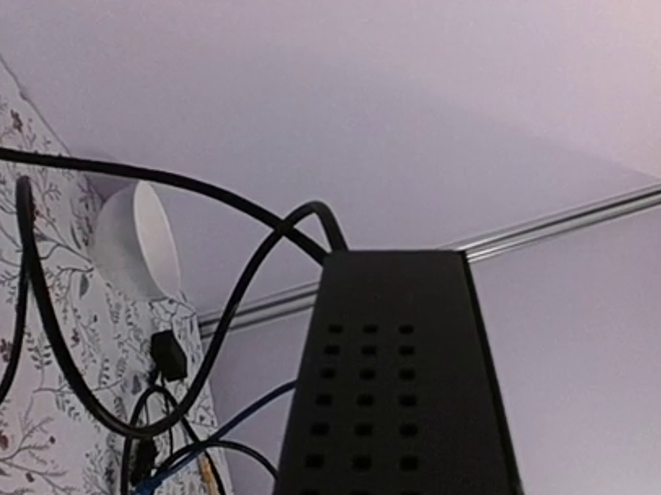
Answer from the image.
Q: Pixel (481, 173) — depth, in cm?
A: Approximately 73.5 centimeters.
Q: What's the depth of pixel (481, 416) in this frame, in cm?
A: Approximately 6.6 centimeters.
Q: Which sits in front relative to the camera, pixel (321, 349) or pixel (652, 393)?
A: Pixel (321, 349).
